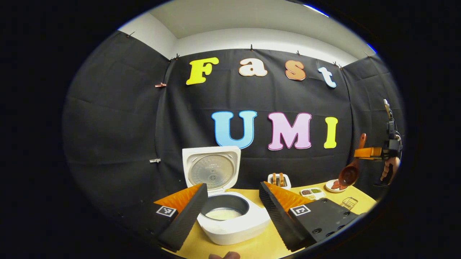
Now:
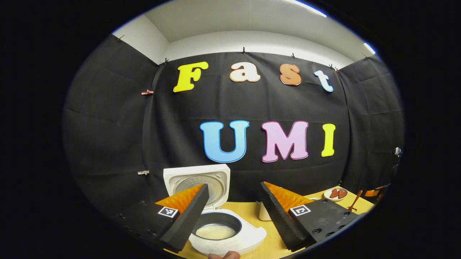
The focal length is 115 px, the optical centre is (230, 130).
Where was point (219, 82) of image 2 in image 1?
[229, 76]
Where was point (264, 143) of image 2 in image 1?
[270, 132]
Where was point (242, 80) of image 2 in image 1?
[250, 74]
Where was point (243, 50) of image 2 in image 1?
[251, 47]
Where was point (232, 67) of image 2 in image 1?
[241, 62]
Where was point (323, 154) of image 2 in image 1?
[326, 145]
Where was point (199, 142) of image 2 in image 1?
[211, 131]
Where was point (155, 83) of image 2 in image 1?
[168, 76]
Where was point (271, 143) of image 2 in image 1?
[276, 132]
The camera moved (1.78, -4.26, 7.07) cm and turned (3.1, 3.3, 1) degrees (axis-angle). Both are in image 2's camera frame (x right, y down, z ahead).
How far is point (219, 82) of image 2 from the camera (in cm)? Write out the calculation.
In image 1: (229, 76)
Lens distortion: too large to triangulate
Depth by eye: about 79.5 cm
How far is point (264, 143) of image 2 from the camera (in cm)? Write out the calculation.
In image 1: (270, 132)
Lens distortion: small
With the camera's turn undone = (270, 132) rotated by (-3.1, -3.3, -1) degrees = (263, 138)
Parallax in y = 138 - 143 = -5 px, too small to triangulate
Depth by eye: about 73.2 cm
